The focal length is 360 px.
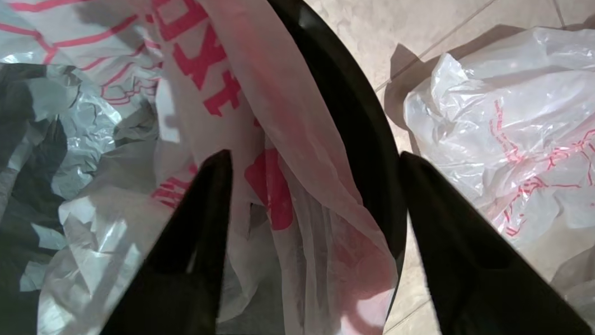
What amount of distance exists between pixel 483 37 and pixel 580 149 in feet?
0.556

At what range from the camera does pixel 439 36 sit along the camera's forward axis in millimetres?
438

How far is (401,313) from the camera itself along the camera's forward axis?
1.687 feet

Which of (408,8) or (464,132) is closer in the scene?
(464,132)

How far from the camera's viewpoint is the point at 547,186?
41.3cm

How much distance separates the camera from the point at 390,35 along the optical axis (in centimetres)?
42.3

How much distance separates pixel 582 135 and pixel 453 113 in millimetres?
150

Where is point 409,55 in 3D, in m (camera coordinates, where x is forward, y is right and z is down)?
(0.433, 0.131, -0.131)

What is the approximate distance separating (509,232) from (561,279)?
24.7 cm

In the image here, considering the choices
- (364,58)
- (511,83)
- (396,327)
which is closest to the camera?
(511,83)

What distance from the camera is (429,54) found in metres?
0.439

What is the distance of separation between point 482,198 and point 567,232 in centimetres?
27.0

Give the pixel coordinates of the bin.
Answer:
[360,141]

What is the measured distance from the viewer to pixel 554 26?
472 millimetres

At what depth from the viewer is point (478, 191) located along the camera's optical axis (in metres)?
0.394

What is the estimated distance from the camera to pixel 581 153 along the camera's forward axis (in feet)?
1.298

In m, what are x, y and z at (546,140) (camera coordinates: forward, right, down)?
(0.365, 0.247, -0.027)

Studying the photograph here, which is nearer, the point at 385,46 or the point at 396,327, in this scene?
the point at 385,46
